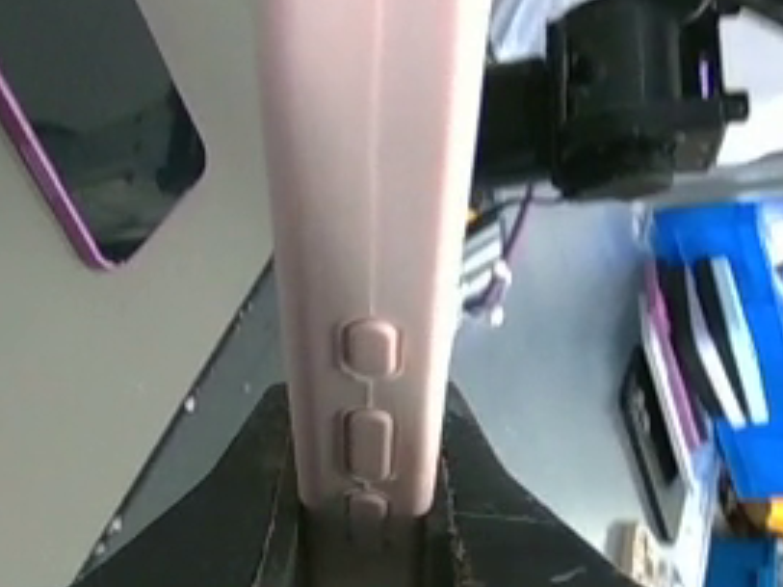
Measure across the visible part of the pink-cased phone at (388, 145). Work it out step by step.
Actual size ≈ 1.4 cm
Edges: (268, 139), (473, 150)
Size in pixels = √((473 - 268)² + (150 - 139)²) = 205 px
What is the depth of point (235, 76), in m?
0.44
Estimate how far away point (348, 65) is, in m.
0.07
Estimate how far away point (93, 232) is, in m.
0.35
